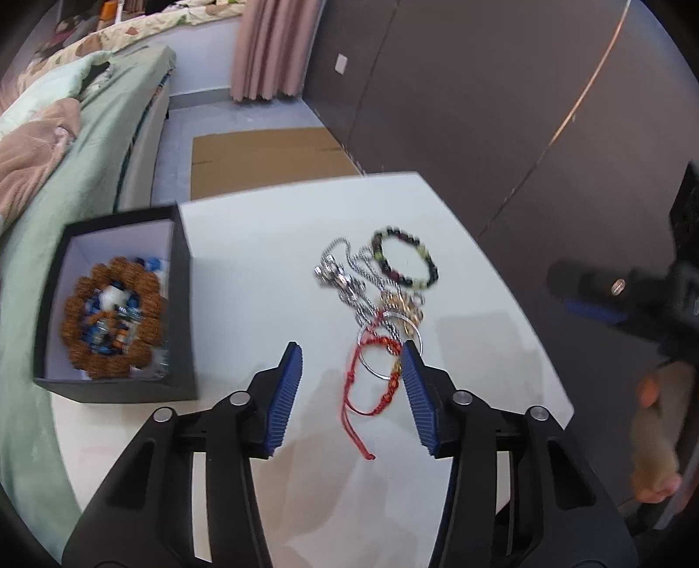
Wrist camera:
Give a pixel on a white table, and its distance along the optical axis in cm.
(261,261), 21 cm
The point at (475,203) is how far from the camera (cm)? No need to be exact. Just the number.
65
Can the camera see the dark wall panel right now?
Yep.
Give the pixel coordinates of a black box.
(183,284)
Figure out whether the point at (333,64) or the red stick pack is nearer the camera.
Can't see any red stick pack.
